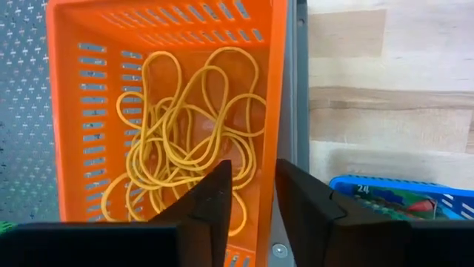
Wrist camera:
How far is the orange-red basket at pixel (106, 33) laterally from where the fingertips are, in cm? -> Around 9.7 cm to the left.
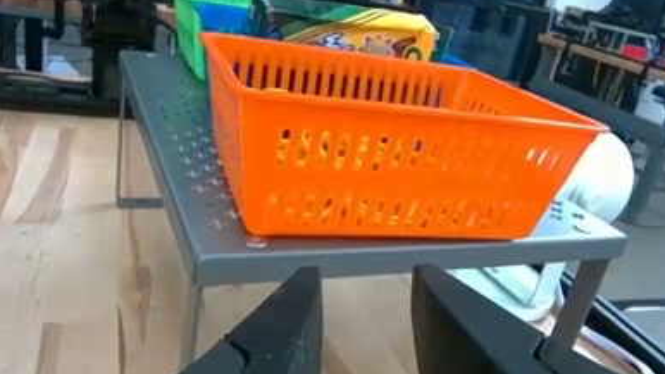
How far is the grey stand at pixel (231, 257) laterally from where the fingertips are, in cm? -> Around 4.3 cm to the left.
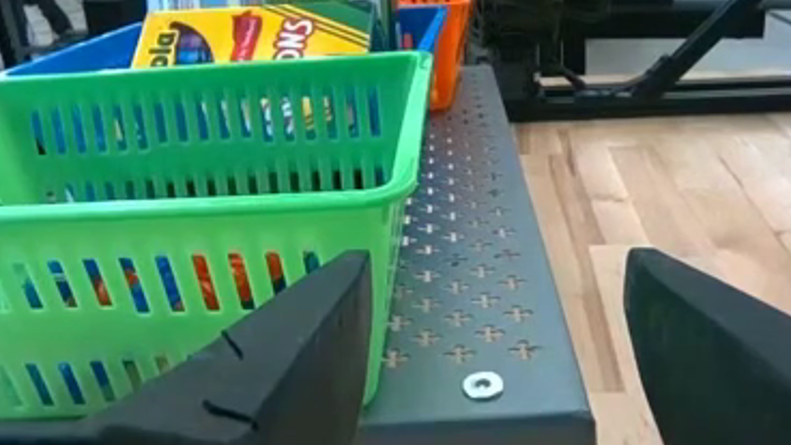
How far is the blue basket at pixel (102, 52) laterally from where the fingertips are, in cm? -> Around 15.4 cm to the left.
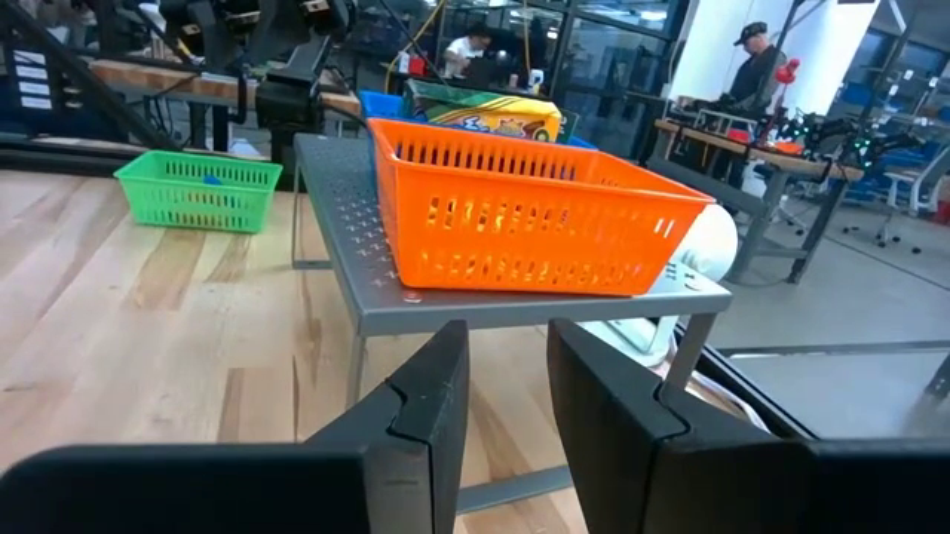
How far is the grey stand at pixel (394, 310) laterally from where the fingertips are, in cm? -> Around 4.2 cm to the left.
